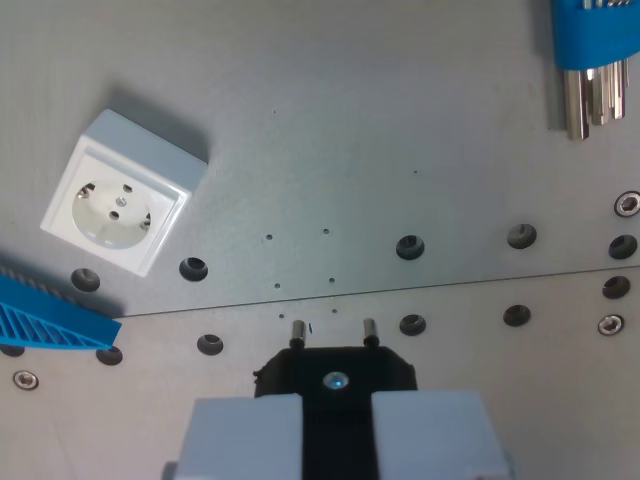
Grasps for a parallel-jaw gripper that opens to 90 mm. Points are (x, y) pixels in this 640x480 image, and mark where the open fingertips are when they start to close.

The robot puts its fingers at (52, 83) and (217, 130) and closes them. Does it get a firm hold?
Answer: No

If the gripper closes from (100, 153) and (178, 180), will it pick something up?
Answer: No

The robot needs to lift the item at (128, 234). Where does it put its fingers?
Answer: [[56, 153], [195, 225]]

